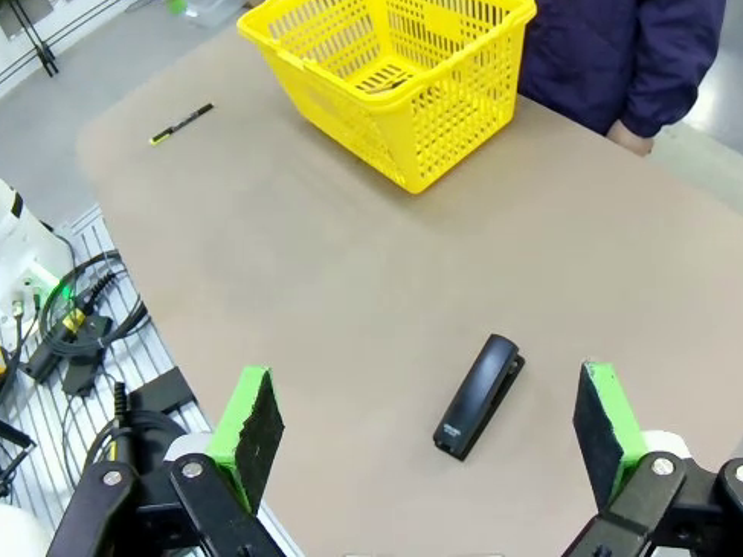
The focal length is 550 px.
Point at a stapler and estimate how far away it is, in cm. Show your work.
Pixel: (481, 396)
Edge pixels: (446, 451), (511, 342)
Size in pixels = √((511 - 446)² + (451 - 342)²) = 127 px
Physical size ≈ 11.5 cm
Depth = focal length × physical size / size in pixels = 550 × 11.5 / 127 = 49.8 cm
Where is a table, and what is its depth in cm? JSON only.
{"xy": [388, 281], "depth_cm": 62.8}
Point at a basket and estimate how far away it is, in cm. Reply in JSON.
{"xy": [385, 63], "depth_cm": 90.1}
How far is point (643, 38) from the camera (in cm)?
67.1
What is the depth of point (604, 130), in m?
0.81
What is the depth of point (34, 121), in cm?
301.0
